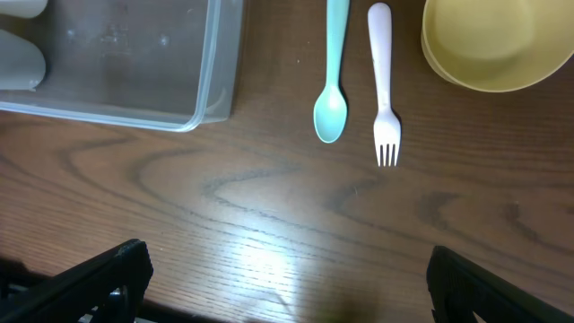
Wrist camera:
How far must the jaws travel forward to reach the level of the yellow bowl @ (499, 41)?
22.0 centimeters

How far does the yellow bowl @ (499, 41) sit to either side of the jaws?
19.9 centimeters right

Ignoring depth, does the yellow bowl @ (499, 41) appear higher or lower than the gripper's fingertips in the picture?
higher

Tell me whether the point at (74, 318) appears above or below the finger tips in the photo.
below

